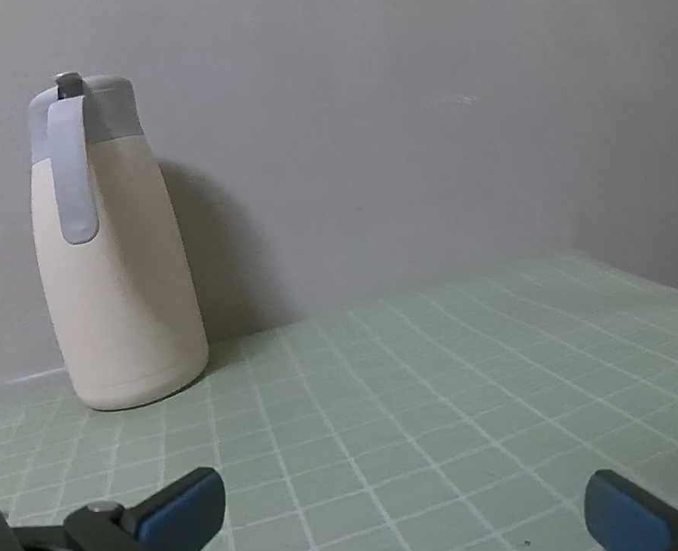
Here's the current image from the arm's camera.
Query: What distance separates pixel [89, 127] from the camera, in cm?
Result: Looks like 40.9 cm.
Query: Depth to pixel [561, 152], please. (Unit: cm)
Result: Looks like 64.7 cm.
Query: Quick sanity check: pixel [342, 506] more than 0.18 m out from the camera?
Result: Yes
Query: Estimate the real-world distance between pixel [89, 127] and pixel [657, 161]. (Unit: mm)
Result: About 685 mm apart.
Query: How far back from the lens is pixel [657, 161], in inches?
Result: The camera is 26.9 in from pixel [657, 161].
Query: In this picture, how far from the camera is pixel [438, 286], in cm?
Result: 63.1 cm or so.
